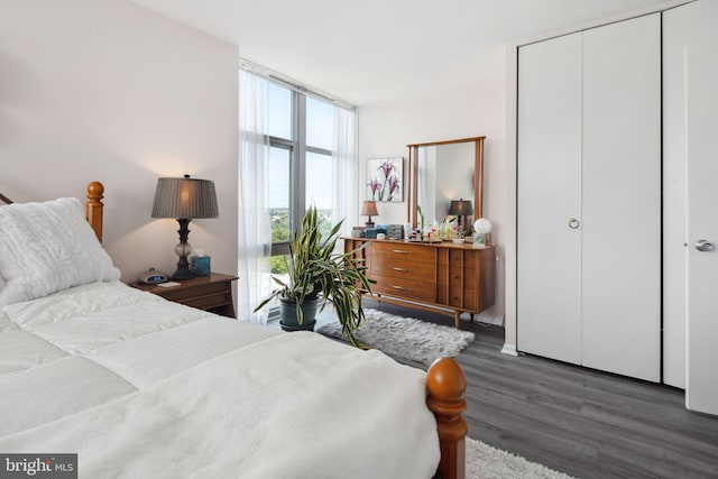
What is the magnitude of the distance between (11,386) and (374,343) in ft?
8.55

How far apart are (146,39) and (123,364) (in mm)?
2511

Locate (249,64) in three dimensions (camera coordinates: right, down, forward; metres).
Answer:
(-1.00, -1.61, 3.44)

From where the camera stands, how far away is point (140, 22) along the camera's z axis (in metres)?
2.54

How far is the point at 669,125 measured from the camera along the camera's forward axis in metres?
2.42

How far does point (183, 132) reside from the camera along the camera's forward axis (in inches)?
111

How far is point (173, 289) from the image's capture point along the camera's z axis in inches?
90.8

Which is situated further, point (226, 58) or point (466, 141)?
point (466, 141)

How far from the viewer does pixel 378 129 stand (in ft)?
15.6

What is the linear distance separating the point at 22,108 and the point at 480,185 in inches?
142

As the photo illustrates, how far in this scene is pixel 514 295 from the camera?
3.02 meters

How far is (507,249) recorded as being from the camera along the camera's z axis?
9.99 feet

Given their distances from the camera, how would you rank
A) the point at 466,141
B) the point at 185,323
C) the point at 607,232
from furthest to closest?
the point at 466,141 → the point at 607,232 → the point at 185,323

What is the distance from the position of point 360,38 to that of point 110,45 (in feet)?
5.76

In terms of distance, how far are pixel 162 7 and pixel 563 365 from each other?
385 centimetres

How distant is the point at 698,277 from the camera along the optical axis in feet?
7.06

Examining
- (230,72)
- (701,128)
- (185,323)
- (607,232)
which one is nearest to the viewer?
(185,323)

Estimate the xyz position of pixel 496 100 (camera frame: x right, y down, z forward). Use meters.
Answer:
(1.40, -1.42, 3.82)

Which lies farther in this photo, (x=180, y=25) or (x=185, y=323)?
(x=180, y=25)

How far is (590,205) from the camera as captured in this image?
8.80 ft

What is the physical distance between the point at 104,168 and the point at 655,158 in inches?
141

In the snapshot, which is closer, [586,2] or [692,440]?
[692,440]

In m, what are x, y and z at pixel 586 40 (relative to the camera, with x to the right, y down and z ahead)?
(1.63, -1.43, 2.69)
